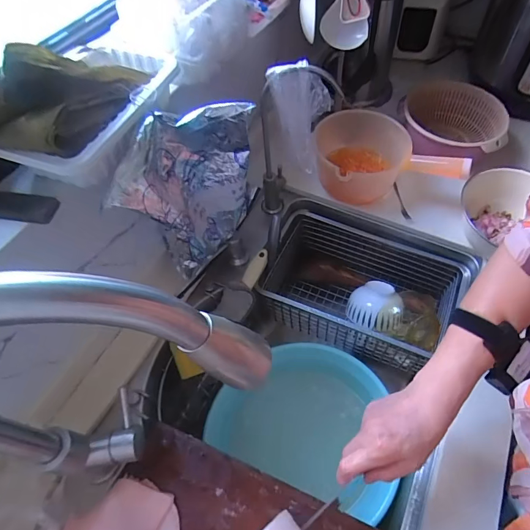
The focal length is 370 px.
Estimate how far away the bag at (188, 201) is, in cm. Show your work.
Endpoints: (192, 111), (192, 279)
True span ≈ 23.5 cm
Span in pixels = 279 − 111 = 168 px
Distance = focal length × true span ÷ span in pixels = 370 × 23.5 ÷ 168 = 51.8 cm
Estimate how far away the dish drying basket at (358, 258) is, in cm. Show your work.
Endpoints: (269, 264), (445, 327)
True span ≈ 38.4 cm
Span in pixels = √((445 − 269)² + (327 − 264)²) = 187 px
Distance = focal length × true span ÷ span in pixels = 370 × 38.4 ÷ 187 = 76.0 cm
